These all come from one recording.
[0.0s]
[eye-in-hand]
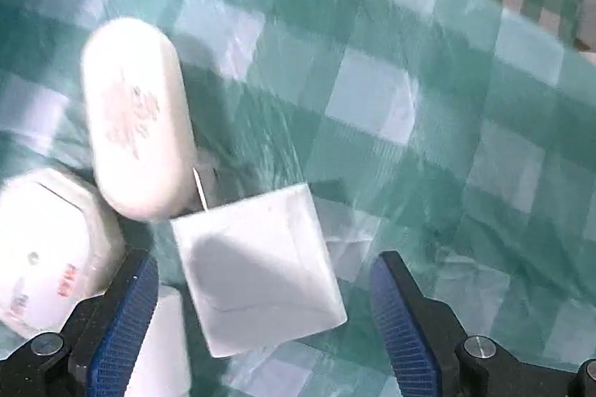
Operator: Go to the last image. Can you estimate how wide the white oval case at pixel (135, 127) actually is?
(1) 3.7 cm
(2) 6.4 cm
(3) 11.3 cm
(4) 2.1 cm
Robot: 1
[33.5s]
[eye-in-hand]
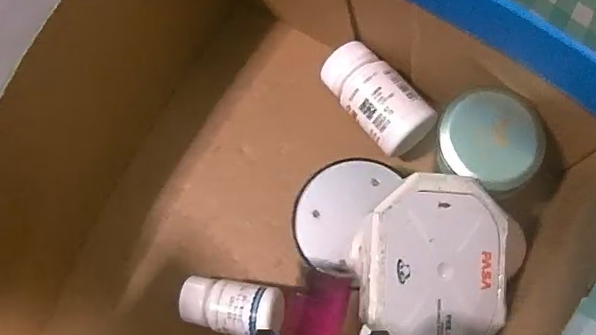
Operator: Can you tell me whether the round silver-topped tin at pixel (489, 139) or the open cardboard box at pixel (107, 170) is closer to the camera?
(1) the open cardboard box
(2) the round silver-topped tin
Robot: 2
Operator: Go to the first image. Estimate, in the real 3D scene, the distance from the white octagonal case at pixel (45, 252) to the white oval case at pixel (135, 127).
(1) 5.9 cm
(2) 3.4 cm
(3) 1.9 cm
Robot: 1
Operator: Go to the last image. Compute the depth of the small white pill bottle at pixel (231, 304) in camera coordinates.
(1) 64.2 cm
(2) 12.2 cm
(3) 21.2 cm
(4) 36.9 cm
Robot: 3
